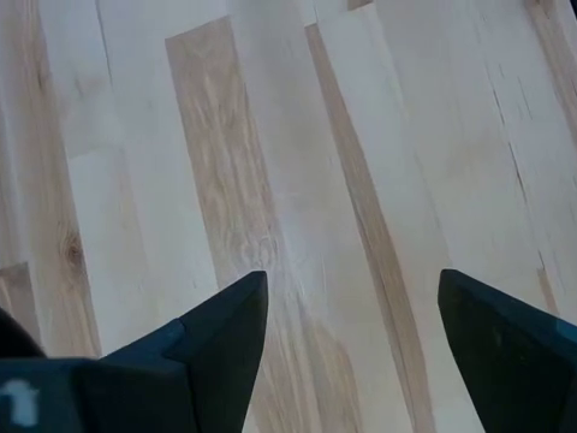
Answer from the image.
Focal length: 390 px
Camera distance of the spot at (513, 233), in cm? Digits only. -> 19.9
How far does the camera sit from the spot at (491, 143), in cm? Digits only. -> 20.5
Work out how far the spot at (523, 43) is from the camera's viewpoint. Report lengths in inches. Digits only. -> 8.1
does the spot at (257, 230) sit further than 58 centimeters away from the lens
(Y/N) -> N
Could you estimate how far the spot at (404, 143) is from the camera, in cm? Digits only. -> 21.8
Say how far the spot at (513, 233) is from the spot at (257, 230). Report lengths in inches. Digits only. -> 5.7
